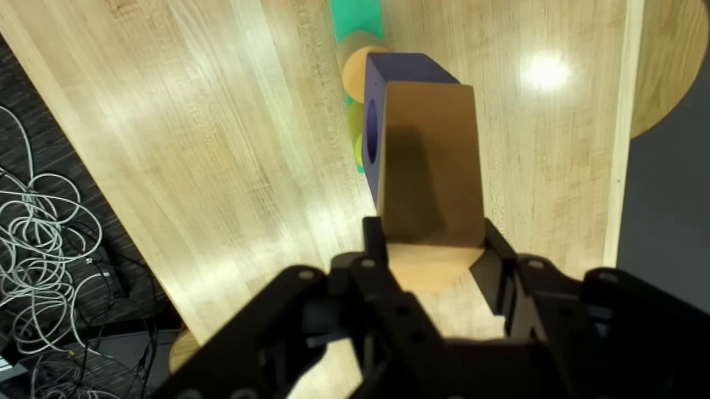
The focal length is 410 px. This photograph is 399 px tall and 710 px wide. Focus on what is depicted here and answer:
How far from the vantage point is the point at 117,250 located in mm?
1611

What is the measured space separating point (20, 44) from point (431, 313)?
553 mm

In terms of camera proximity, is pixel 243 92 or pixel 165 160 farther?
pixel 165 160

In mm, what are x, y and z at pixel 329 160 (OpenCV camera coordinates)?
(-28, -44, 449)

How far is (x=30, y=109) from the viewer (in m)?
1.347

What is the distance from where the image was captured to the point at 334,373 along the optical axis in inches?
24.43

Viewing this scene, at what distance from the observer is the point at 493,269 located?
0.143 m

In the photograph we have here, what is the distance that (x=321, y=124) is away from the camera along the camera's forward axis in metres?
0.431

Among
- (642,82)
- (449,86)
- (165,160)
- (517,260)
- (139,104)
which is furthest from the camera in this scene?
(642,82)

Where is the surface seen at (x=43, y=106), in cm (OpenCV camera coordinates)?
(-103.2, -31.1, 134.7)

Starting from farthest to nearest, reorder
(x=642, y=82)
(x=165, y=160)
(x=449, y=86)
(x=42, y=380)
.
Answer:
(x=42, y=380), (x=642, y=82), (x=165, y=160), (x=449, y=86)

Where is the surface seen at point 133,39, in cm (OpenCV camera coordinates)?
(-20.6, -14.9, 37.8)

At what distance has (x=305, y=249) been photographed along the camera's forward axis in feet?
1.655

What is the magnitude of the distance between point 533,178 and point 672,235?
1569mm

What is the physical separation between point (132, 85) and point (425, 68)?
31.4cm

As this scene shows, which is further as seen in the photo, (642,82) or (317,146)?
(642,82)

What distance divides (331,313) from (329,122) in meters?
0.335

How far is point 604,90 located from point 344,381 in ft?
1.736

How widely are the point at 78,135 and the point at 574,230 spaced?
58.4 centimetres

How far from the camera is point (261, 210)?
47.3 cm

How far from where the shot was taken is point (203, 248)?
1.614ft

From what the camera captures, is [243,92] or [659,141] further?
[659,141]

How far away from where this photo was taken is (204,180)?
17.69 inches
